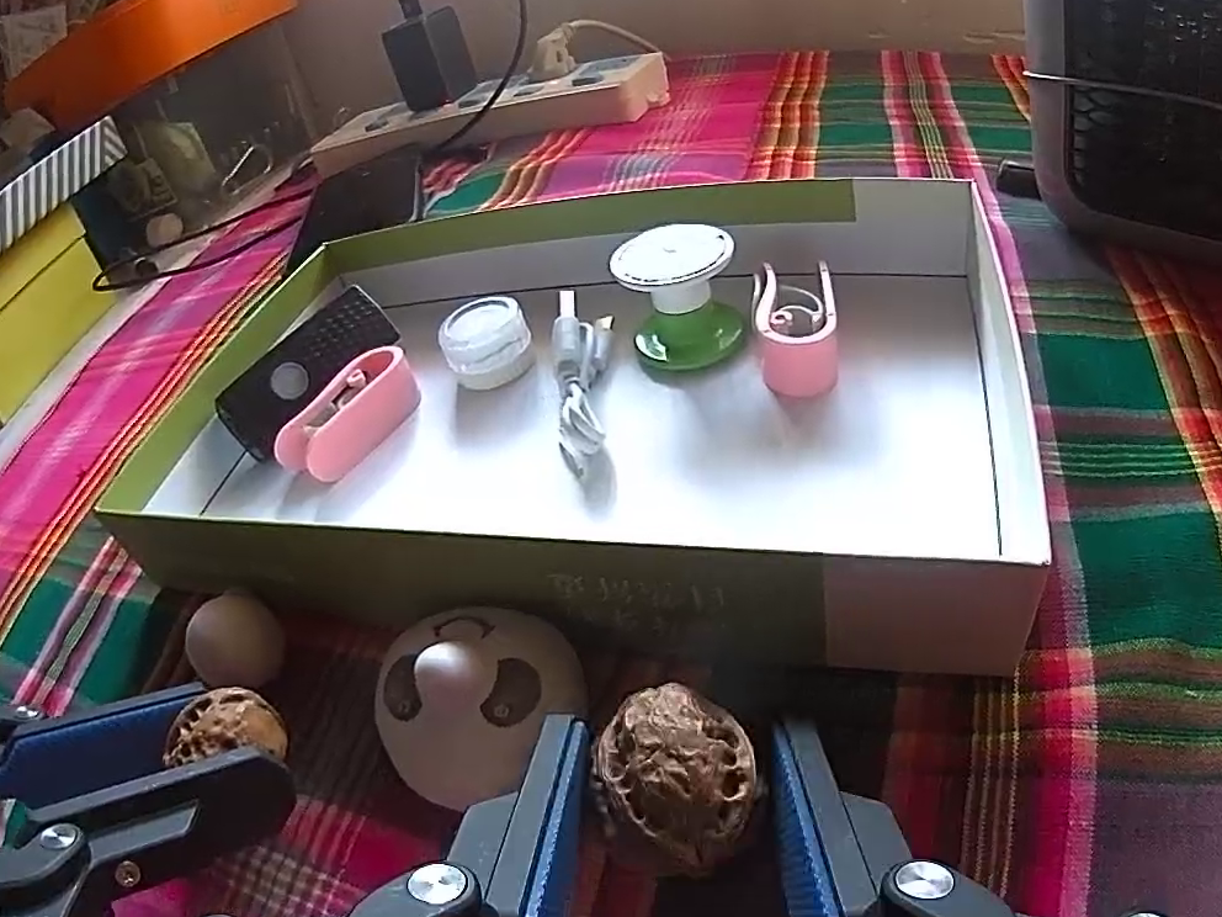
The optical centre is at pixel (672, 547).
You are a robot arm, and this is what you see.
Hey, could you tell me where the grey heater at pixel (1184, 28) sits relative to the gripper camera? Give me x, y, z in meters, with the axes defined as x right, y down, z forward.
(0.157, -0.159, 0.150)
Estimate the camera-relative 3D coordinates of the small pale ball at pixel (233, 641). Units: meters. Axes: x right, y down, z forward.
(-0.101, 0.022, 0.155)
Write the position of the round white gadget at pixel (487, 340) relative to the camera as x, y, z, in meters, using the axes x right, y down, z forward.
(-0.054, -0.062, 0.216)
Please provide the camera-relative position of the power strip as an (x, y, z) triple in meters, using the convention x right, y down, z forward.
(-0.038, -0.260, 0.375)
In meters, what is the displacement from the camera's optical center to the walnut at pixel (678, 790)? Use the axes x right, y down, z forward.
(0.001, 0.035, 0.105)
